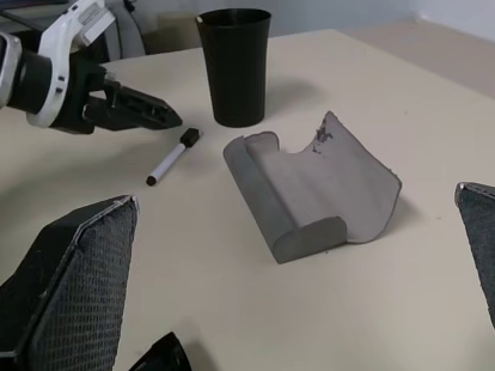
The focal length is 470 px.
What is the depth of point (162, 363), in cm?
25.7
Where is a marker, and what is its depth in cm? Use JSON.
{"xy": [190, 137], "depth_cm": 50.0}
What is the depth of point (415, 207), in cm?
38.4
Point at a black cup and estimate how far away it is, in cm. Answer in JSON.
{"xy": [233, 110], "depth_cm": 52.0}
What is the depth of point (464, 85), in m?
0.64
